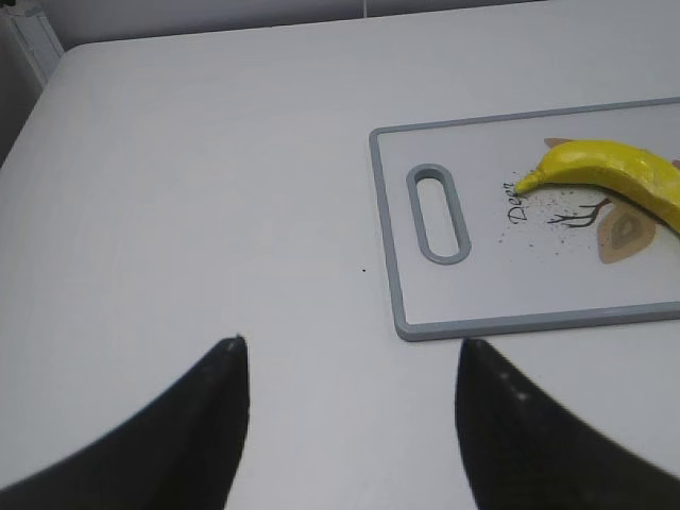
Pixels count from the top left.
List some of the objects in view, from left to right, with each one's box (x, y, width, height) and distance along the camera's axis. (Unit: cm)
- white cutting board: [371, 99, 309, 241]; 39.4 cm
- yellow banana: [515, 140, 165, 94]; 40.4 cm

